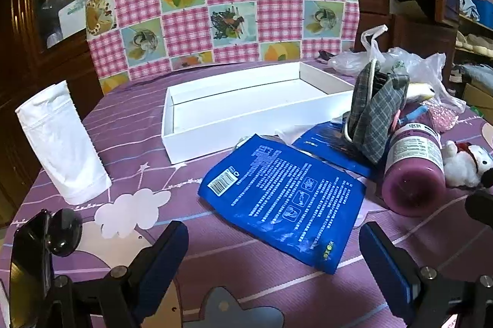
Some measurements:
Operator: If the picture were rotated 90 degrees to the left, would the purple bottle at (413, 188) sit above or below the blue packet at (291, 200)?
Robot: Above.
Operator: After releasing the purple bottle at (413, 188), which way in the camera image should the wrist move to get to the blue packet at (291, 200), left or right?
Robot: Left.
